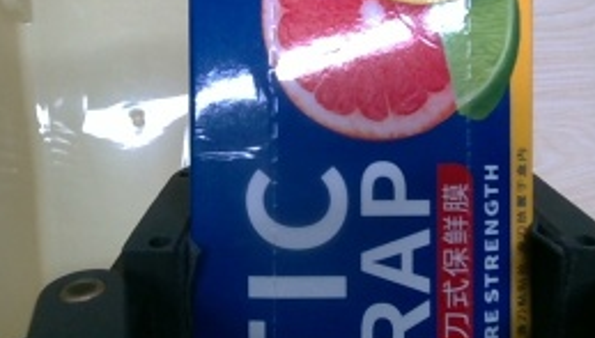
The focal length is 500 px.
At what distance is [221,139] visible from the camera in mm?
79

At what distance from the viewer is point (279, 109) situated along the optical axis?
0.08m

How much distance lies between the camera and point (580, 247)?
73mm

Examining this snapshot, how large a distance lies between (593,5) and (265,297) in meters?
0.45

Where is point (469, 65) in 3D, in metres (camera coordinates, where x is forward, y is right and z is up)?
(0.080, 0.028, 0.017)

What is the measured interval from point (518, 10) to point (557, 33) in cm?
38.2

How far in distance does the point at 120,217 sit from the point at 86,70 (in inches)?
4.00

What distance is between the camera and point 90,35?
336mm

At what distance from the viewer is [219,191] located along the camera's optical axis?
3.09 inches

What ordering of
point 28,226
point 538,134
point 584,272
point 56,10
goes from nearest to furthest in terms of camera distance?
1. point 584,272
2. point 28,226
3. point 56,10
4. point 538,134

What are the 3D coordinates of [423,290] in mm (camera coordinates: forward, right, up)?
(78, 20, -19)

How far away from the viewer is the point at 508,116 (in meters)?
0.08

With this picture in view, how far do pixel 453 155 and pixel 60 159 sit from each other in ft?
1.01

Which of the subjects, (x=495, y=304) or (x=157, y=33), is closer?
(x=495, y=304)

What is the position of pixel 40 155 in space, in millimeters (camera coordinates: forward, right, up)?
(325, -168, 9)

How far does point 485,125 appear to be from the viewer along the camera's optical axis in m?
0.08

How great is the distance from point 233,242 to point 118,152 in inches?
11.09

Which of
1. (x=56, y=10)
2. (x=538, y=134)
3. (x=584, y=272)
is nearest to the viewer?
(x=584, y=272)

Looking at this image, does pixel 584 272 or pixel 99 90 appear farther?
pixel 99 90

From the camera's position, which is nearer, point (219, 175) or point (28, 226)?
point (219, 175)

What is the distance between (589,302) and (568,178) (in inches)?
14.72

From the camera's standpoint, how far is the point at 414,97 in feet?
0.26

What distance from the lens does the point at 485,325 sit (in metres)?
0.08
